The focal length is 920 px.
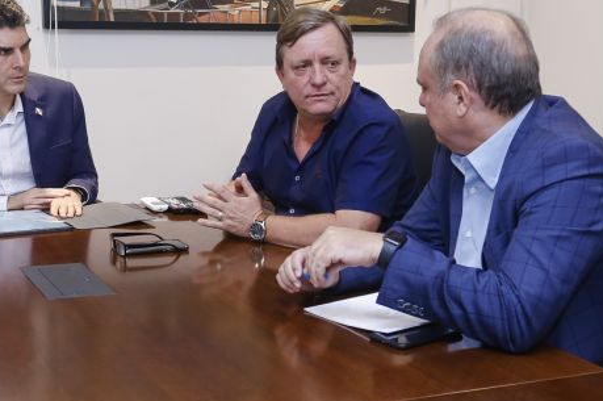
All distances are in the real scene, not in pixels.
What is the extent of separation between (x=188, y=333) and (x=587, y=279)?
2.38 feet

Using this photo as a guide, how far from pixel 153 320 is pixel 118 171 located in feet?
7.74

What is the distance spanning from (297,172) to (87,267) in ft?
2.74

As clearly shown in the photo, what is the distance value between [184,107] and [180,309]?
240cm

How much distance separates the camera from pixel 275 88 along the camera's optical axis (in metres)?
4.10

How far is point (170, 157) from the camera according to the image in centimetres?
394

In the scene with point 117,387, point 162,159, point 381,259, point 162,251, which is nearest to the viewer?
point 117,387

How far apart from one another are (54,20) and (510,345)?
2665 mm

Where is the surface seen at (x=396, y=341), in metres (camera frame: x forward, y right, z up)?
(1.45, 0.15, -0.22)

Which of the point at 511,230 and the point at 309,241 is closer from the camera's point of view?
the point at 511,230

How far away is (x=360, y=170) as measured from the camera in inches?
93.7

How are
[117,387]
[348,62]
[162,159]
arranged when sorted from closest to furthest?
[117,387] < [348,62] < [162,159]

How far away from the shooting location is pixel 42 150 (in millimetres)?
2962

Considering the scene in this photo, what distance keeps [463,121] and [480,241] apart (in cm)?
26

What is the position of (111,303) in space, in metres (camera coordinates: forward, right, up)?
(1.66, -0.34, -0.19)

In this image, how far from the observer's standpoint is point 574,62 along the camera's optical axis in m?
4.44

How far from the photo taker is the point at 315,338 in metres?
1.47

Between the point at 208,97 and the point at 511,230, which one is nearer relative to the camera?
the point at 511,230

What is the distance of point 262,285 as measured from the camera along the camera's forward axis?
1798 millimetres

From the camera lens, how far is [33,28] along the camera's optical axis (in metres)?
3.57

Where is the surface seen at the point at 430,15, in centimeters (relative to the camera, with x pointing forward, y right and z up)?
(445, 61, 88)

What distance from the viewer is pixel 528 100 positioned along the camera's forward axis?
173 cm

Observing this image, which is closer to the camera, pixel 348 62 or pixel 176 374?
pixel 176 374
